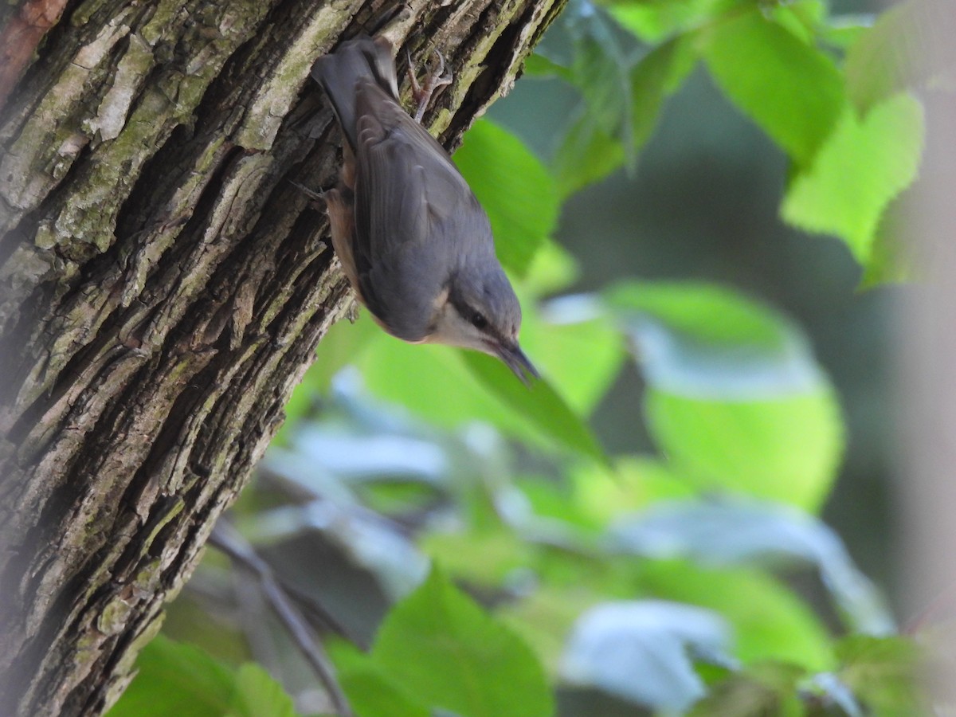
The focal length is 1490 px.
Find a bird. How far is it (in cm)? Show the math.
Pixel: (411, 219)
Endpoints: (334, 52), (526, 382)
Apparent span = sqrt((526 - 334)^2 + (382 - 52)^2) = 382 px
Real span ≈ 11.8 cm
Depth = focal length * real span / apparent span = 1490 * 11.8 / 382 = 46.0 cm
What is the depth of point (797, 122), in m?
0.47
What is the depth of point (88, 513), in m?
0.39
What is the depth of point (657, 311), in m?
0.60
